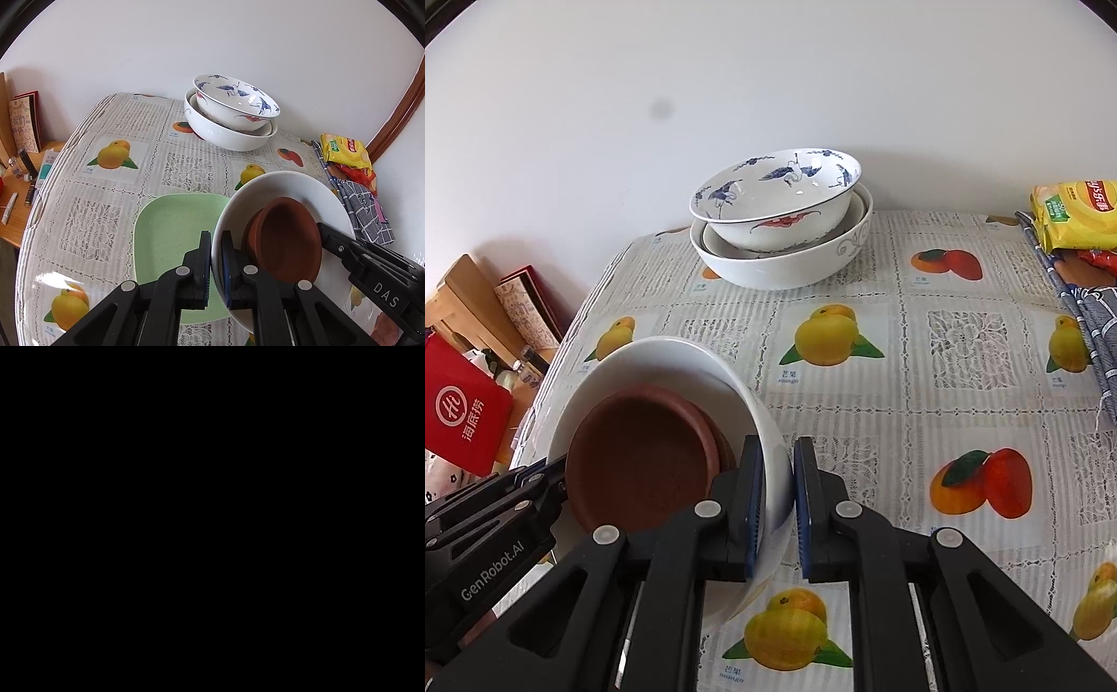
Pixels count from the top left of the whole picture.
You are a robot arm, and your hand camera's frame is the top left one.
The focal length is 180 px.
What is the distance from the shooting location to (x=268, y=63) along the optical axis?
14.49 inches

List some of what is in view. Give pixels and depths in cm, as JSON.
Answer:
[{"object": "white bowl", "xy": [289, 187], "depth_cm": 13.3}]

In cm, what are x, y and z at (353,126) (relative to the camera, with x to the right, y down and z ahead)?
(52.9, -19.3, 49.0)

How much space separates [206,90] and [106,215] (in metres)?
0.31

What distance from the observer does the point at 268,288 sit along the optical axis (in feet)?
0.20

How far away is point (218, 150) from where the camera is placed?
0.34m

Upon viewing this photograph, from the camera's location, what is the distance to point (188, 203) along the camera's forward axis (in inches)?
8.39

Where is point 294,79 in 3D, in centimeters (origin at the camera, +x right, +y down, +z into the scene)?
(21.8, -26.0, 39.5)

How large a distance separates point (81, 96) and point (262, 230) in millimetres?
551

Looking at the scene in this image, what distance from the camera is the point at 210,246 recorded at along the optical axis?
0.10m

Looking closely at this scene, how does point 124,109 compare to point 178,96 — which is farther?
point 178,96

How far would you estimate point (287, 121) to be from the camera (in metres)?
0.49

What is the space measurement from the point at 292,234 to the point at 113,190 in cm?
22.5

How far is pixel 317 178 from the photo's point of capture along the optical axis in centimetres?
39.7

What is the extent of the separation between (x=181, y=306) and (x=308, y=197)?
12.8cm

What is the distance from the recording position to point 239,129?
303mm

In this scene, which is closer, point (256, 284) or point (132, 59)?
point (256, 284)

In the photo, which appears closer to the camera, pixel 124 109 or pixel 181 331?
pixel 181 331
